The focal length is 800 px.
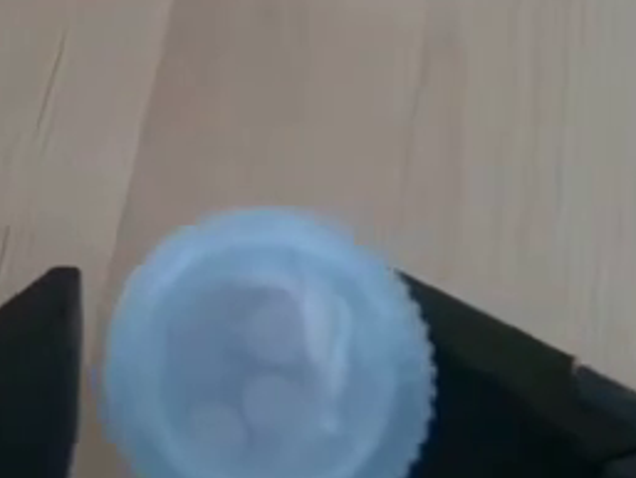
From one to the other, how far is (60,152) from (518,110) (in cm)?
8.3

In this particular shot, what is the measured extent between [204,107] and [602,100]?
73 millimetres

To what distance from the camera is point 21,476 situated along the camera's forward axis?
72mm

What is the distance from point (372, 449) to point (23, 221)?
7.7cm

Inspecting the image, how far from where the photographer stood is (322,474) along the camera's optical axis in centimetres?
8.2

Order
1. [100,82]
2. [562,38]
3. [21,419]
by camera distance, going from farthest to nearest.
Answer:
[562,38]
[100,82]
[21,419]

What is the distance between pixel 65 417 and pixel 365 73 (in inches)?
3.41

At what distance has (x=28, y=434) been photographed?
7.3 cm

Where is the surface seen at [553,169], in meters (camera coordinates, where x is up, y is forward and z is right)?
(0.013, 0.154, 0.041)

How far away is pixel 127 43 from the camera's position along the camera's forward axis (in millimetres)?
141

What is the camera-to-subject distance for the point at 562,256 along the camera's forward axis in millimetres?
152

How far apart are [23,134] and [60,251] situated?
0.022 meters

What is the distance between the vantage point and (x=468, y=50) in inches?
6.10

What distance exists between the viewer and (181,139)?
140 millimetres

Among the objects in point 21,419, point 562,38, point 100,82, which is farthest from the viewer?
point 562,38

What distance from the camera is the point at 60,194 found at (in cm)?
13.4

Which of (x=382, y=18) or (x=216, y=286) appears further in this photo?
(x=382, y=18)

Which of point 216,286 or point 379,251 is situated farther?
point 379,251

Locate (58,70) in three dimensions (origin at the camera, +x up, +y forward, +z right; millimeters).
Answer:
(30, 137, -46)

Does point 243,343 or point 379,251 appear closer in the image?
point 243,343

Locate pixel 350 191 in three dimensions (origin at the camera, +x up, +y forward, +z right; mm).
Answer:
(8, 146, 5)

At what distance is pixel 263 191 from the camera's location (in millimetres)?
142
